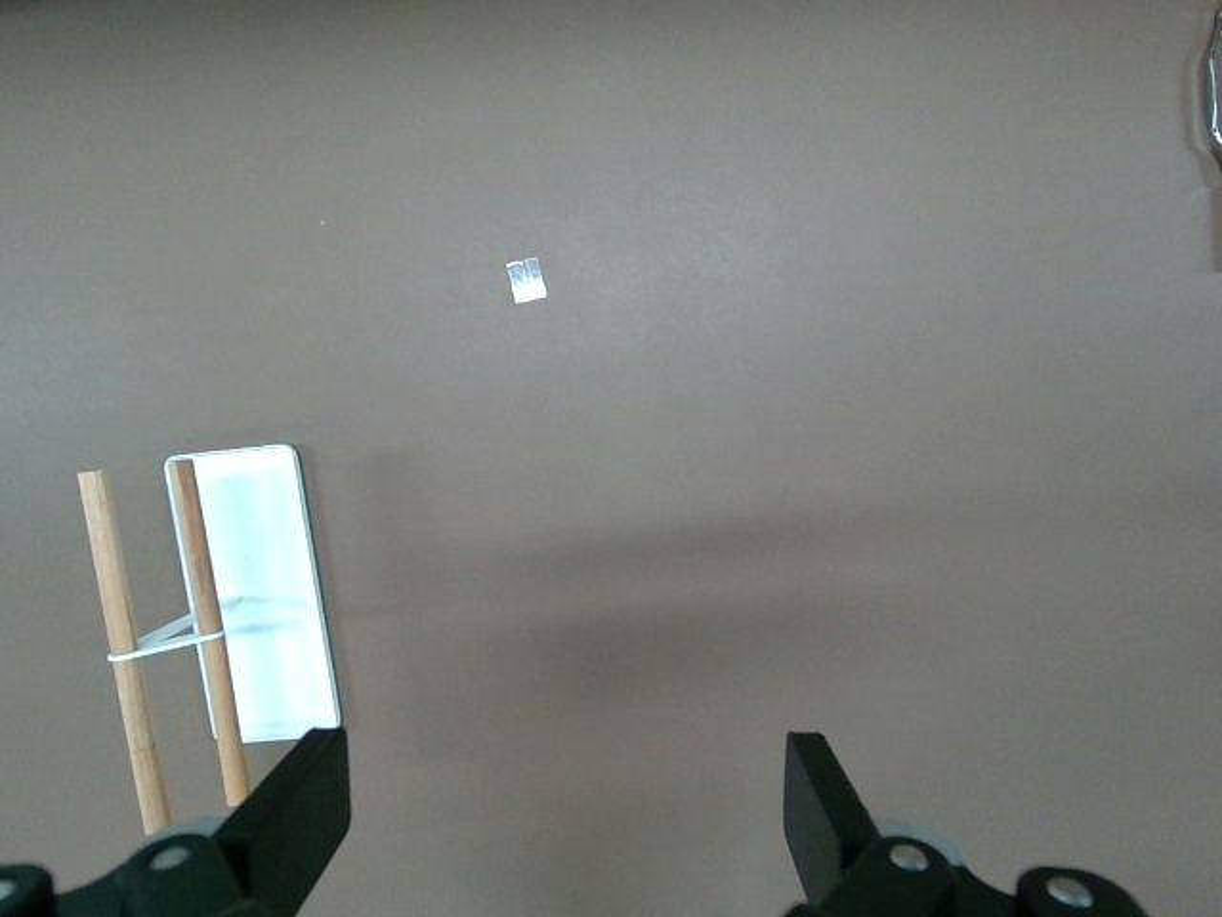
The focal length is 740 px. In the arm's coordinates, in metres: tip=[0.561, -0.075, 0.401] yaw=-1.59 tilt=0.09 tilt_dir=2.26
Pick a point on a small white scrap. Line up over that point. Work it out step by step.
Small white scrap: pixel (527, 285)
Going straight down, the gripper lands at: (639, 470)
Offset right in the image ~ -0.082 m
Offset up in the image ~ 0.140 m
Image right, in the arm's axes = (cos(yaw), sin(yaw)) = (cos(-1.59), sin(-1.59)) = (-0.019, -1.000)
Image up, in the arm's axes = (-sin(yaw), cos(yaw)) = (1.000, -0.019)
Move = offset right * image right + offset up * image up = -0.082 * (-0.019, -1.000) + 0.140 * (1.000, -0.019) = (0.142, 0.079) m
Goal = tip + move = (0.561, -0.075) + (0.142, 0.079) = (0.703, 0.004) m
Length of the move = sqrt(0.142**2 + 0.079**2) = 0.162 m
Lined up to begin with (within 0.02 m)? 0.162 >= 0.02, so no
